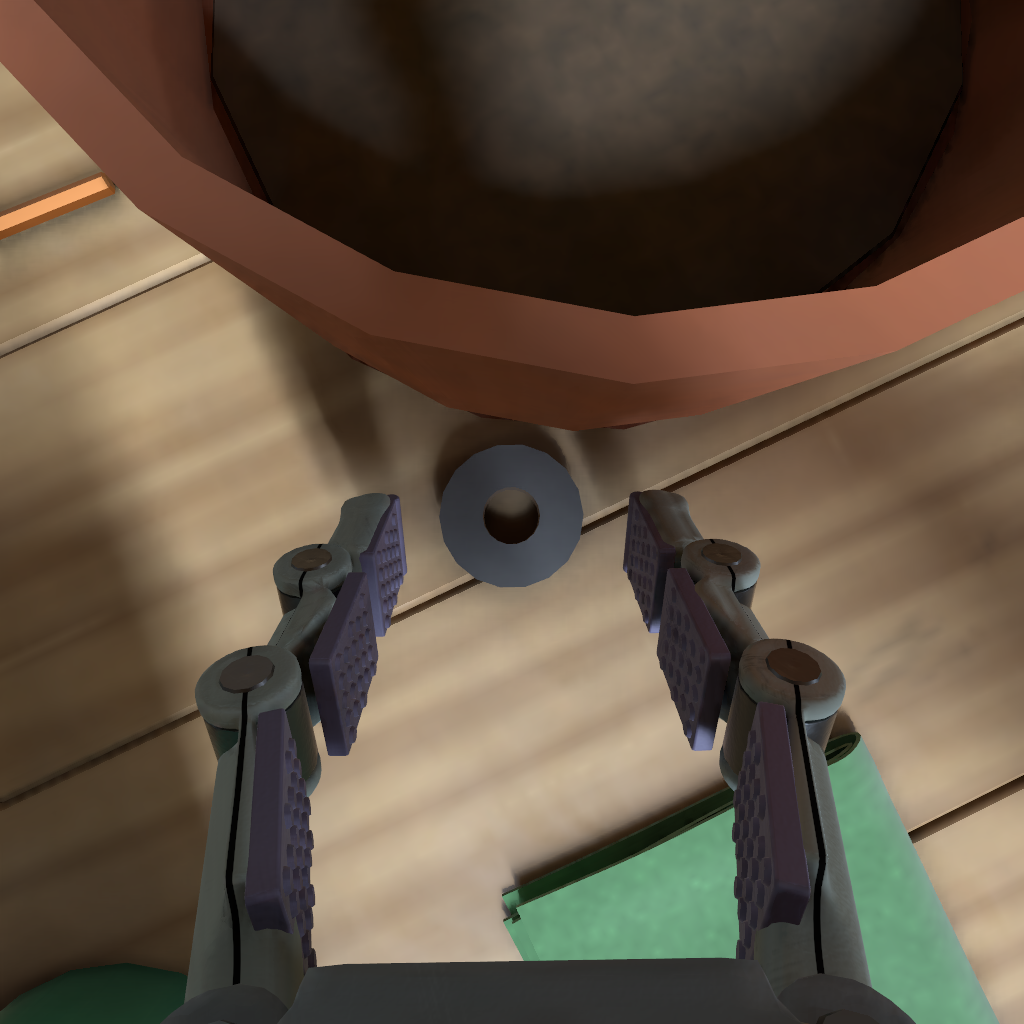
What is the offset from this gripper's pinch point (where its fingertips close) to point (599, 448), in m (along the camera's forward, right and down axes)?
(0.039, 0.025, -0.031)

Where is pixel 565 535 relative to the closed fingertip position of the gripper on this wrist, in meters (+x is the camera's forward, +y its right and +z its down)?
(0.029, 0.014, -0.006)

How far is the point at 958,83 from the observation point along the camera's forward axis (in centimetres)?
9.9

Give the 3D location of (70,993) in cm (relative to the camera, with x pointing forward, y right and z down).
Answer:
(16.0, -11.6, 12.7)

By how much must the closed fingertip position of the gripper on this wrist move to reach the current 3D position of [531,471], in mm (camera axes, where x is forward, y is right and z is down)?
(30, 5, -24)

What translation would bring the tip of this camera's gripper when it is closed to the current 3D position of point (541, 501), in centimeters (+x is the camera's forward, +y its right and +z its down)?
(3.0, 0.7, -1.5)

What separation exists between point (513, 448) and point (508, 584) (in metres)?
0.04

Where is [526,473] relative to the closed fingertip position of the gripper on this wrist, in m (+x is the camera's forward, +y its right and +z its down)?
(0.030, 0.003, -0.023)

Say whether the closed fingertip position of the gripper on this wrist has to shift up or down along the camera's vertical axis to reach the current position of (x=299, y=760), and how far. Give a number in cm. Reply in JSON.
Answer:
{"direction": "down", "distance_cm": 2.4}

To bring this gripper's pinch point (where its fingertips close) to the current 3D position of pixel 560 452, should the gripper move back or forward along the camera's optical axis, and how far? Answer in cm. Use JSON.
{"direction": "forward", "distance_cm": 3.9}

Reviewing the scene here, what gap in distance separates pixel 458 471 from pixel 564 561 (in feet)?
0.13

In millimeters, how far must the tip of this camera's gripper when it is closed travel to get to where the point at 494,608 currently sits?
41

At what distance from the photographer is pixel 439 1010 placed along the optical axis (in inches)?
1.82

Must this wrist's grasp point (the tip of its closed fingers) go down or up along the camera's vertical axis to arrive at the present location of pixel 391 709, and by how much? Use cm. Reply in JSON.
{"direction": "down", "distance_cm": 4.4}

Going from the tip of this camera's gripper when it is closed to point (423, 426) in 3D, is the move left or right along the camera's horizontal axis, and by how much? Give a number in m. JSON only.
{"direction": "left", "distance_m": 0.027}

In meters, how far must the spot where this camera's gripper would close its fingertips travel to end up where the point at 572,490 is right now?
0.04

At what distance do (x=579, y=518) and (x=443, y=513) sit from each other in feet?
0.12

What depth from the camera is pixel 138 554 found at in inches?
6.95

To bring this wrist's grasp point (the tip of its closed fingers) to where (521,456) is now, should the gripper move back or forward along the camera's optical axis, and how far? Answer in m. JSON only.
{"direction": "forward", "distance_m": 0.030}

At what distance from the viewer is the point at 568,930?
0.544 ft
